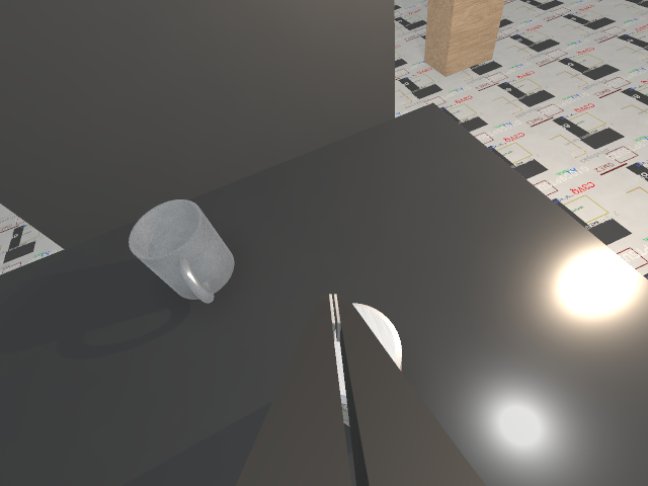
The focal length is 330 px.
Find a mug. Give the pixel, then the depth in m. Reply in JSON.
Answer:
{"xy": [195, 253], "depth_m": 0.353}

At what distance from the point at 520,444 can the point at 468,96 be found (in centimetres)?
183.7

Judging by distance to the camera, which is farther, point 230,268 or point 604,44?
point 604,44

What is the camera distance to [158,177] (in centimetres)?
63.7

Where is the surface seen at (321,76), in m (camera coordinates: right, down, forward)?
(-0.005, -0.304, 0.610)

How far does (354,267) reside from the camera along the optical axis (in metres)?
0.392

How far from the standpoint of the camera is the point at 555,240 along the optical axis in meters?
0.368

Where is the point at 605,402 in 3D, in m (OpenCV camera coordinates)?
(0.232, 0.131, 0.275)

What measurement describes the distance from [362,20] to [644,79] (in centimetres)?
181.8

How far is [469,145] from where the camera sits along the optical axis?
0.479 meters

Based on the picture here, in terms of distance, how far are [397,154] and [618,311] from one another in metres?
0.315

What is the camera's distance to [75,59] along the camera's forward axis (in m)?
0.464

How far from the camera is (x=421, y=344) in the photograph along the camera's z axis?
327 mm

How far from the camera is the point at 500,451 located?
0.880 ft

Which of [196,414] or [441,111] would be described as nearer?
[196,414]

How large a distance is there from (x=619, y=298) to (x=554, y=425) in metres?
0.145

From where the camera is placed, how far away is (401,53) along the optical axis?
212.3 centimetres

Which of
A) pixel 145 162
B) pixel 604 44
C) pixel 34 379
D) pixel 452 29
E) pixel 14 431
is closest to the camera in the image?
pixel 14 431
